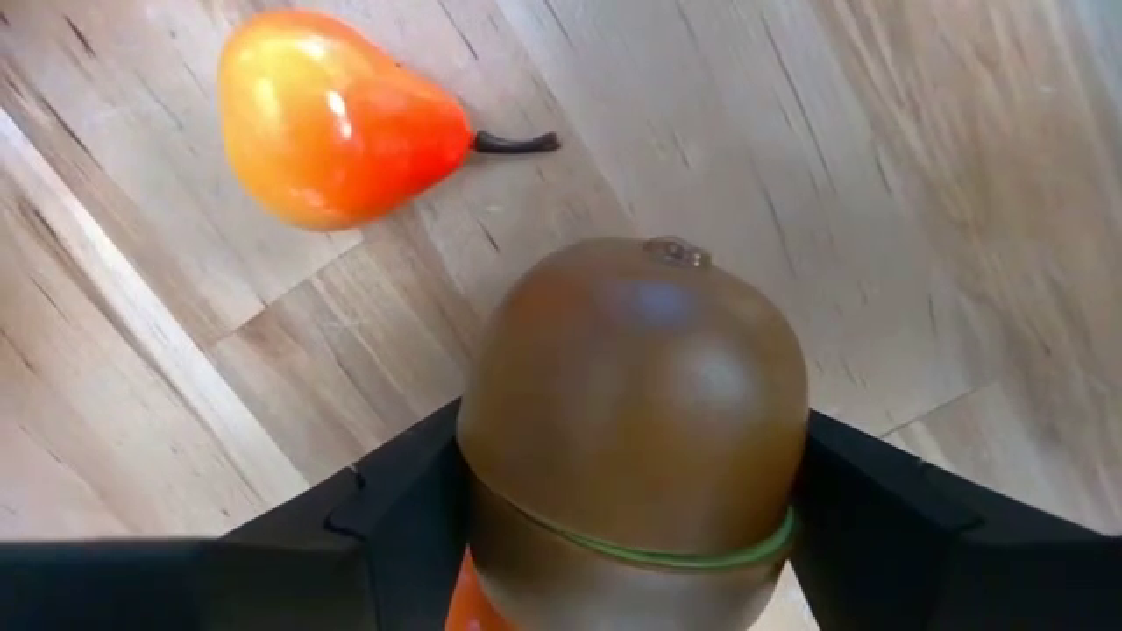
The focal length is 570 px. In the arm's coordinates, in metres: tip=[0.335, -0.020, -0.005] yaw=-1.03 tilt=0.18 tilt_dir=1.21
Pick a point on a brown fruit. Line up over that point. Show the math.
Brown fruit: pixel (633, 430)
Where the gripper would land: (627, 411)
Error right in the image ≈ 0.001 m
Error up in the image ≈ 0.012 m (measured parallel to the ground, though from here the point appears below the landing spot)
Image right, in the arm's axes = (cos(yaw), sin(yaw)) = (cos(-1.03), sin(-1.03)) = (0.515, -0.857)
Image up, in the arm's axes = (-sin(yaw), cos(yaw)) = (0.857, 0.515)
Move = error right * image right + error up * image up = 0.001 * (0.515, -0.857) + 0.012 * (0.857, 0.515) = (0.011, 0.005) m
New position = tip + move = (0.335, -0.020) + (0.011, 0.005) = (0.346, -0.015) m
Distance to move = sqrt(0.011^2 + 0.005^2) = 0.012 m
Already lined up (within 0.02 m)? 0.012 < 0.02, so yes
